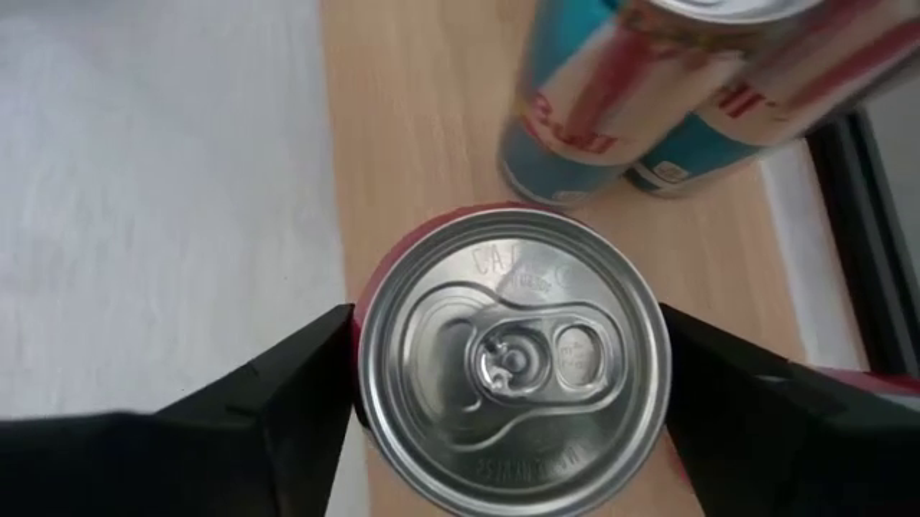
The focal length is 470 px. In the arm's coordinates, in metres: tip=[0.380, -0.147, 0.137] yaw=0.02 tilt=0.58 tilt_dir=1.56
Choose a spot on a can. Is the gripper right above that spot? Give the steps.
Can: at (512, 354)
Spot straight below the gripper: (503, 338)
Gap right in the picture ≈ -0.001 m
Gap up in the picture ≈ -0.004 m
Picture right, in the arm's axes = (cos(yaw), sin(yaw)) = (cos(0.02), sin(0.02)) = (1.000, 0.020)
Picture up, in the arm's axes = (-sin(yaw), cos(yaw)) = (-0.020, 1.000)
Move = gap right · picture right + gap up · picture up = -0.001 · (1.000, 0.020) + (-0.004) · (-0.020, 1.000) = (-0.001, -0.004) m
New position = tip + move = (0.380, -0.147) + (-0.001, -0.004) = (0.379, -0.151) m
Length of the move = √((-0.001)² + (-0.004)²) = 0.004 m
Lined up (within 0.02 m)? 0.004 < 0.02, so yes
